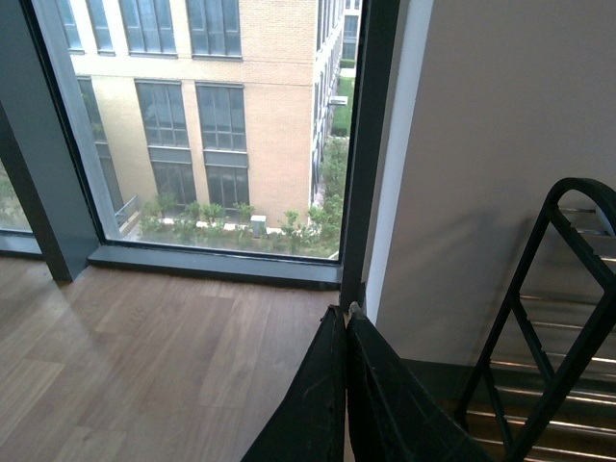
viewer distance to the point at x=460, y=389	78.0 cm
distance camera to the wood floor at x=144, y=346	91.0 cm
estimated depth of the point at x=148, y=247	121.4 cm
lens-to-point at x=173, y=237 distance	119.1 cm
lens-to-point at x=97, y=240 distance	118.1 cm
